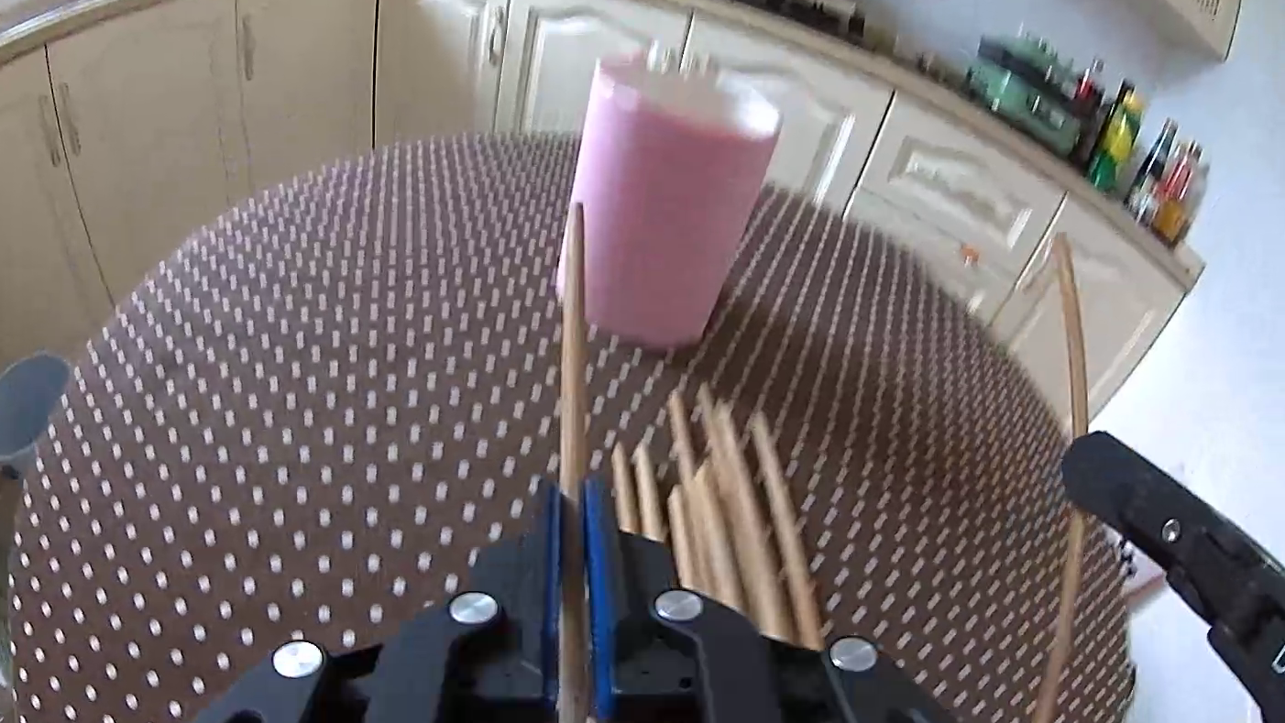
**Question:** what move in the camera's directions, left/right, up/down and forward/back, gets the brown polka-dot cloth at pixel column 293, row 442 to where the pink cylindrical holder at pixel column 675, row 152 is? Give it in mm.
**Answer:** 142 millimetres right, 108 millimetres up, 8 millimetres forward

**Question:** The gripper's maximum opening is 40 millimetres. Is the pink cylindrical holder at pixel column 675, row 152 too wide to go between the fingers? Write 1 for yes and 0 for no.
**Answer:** 1

